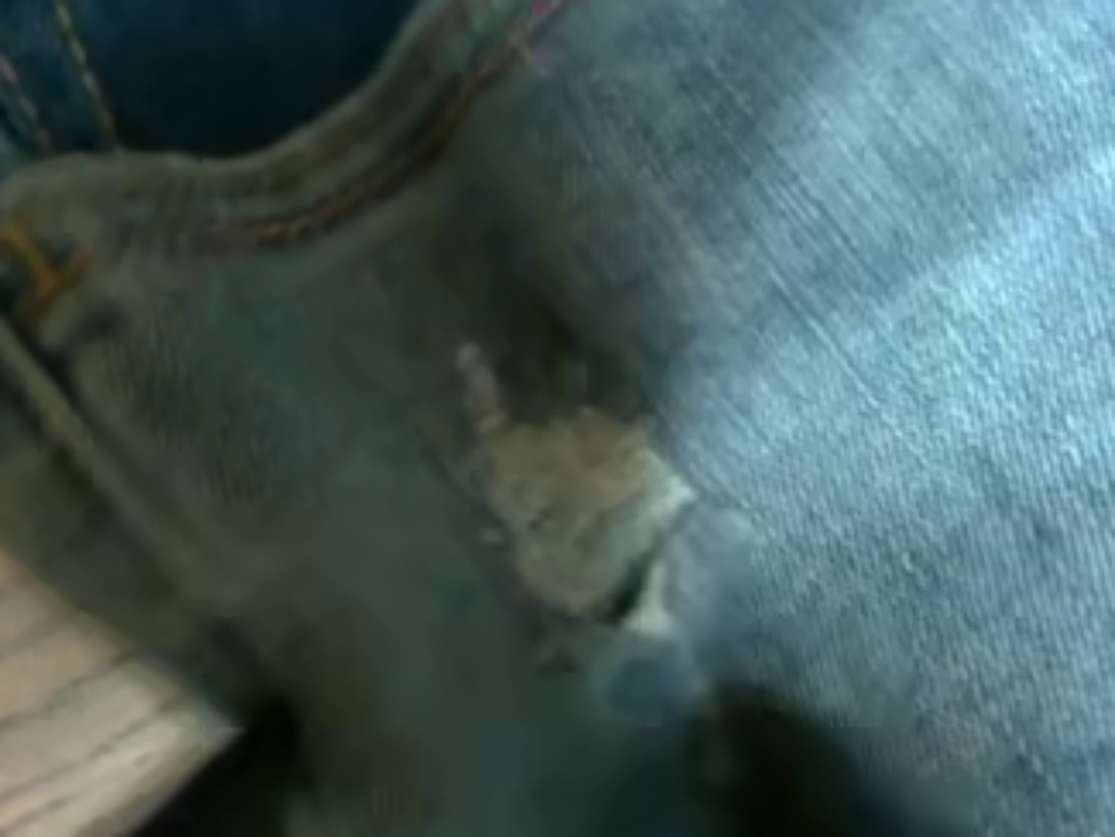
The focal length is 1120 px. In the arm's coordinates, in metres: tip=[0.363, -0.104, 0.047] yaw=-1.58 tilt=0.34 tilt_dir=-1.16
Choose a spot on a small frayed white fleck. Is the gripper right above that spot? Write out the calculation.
Small frayed white fleck: at (567, 502)
Where the gripper would land: (483, 687)
Gap right in the image ≈ 0.009 m
Gap up in the image ≈ 0.016 m
Image right, in the arm's axes = (cos(yaw), sin(yaw)) = (cos(-1.58), sin(-1.58)) = (-0.009, -1.000)
Image up, in the arm's axes = (-sin(yaw), cos(yaw)) = (1.000, -0.009)
Move = gap right × image right + gap up × image up = 0.009 × (-0.009, -1.000) + 0.016 × (1.000, -0.009) = (0.016, -0.009) m
Target = tip + move = (0.363, -0.104) + (0.016, -0.009) = (0.379, -0.113) m
Distance to move = √(0.016² + (-0.009)²) = 0.018 m
Lined up (within 0.02 m)? 0.018 < 0.02, so yes
